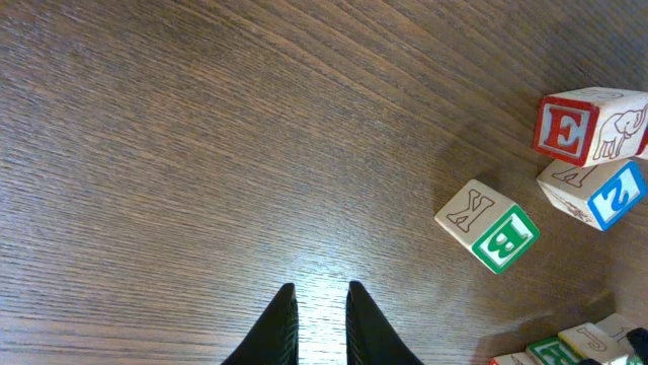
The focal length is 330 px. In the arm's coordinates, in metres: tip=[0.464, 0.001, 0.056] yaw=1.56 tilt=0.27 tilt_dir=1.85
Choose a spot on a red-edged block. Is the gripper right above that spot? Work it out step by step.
Red-edged block: pixel (592, 118)
Spot straight below the gripper: (287, 206)
Gap right in the image ~ 0.131 m
Gap up in the image ~ 0.041 m
Image right, in the arm's axes = (cos(yaw), sin(yaw)) = (cos(1.56), sin(1.56)) = (0.011, 1.000)
Image up, in the arm's axes = (-sin(yaw), cos(yaw)) = (-1.000, 0.011)
Move = gap right * image right + gap up * image up = 0.131 * (0.011, 1.000) + 0.041 * (-1.000, 0.011) = (-0.040, 0.131) m
Target = tip + move = (0.464, 0.001) + (-0.040, 0.131) = (0.424, 0.132) m
Distance to move = sqrt((-0.040)**2 + 0.131**2) = 0.137 m
Lined up (within 0.02 m)? 0.137 >= 0.02, so no
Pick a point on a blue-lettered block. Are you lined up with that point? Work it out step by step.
Blue-lettered block: pixel (597, 192)
Spot straight below the gripper: (287, 206)
Gap right in the image ~ 0.147 m
Gap up in the image ~ 0.005 m
Image right, in the arm's axes = (cos(yaw), sin(yaw)) = (cos(1.56), sin(1.56)) = (0.011, 1.000)
Image up, in the arm's axes = (-sin(yaw), cos(yaw)) = (-1.000, 0.011)
Move = gap right * image right + gap up * image up = 0.147 * (0.011, 1.000) + 0.005 * (-1.000, 0.011) = (-0.003, 0.147) m
Target = tip + move = (0.464, 0.001) + (-0.003, 0.147) = (0.461, 0.148) m
Distance to move = sqrt((-0.003)**2 + 0.147**2) = 0.147 m
Lined up (within 0.02 m)? 0.147 >= 0.02, so no
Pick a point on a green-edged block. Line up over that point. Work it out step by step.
Green-edged block: pixel (550, 350)
Spot straight below the gripper: (287, 206)
Gap right in the image ~ 0.198 m
Gap up in the image ~ -0.145 m
Image right, in the arm's axes = (cos(yaw), sin(yaw)) = (cos(1.56), sin(1.56)) = (0.011, 1.000)
Image up, in the arm's axes = (-sin(yaw), cos(yaw)) = (-1.000, 0.011)
Move = gap right * image right + gap up * image up = 0.198 * (0.011, 1.000) + (-0.145) * (-1.000, 0.011) = (0.147, 0.196) m
Target = tip + move = (0.464, 0.001) + (0.147, 0.196) = (0.611, 0.197) m
Distance to move = sqrt(0.147**2 + 0.196**2) = 0.245 m
Already lined up (within 0.02 m)? 0.245 >= 0.02, so no
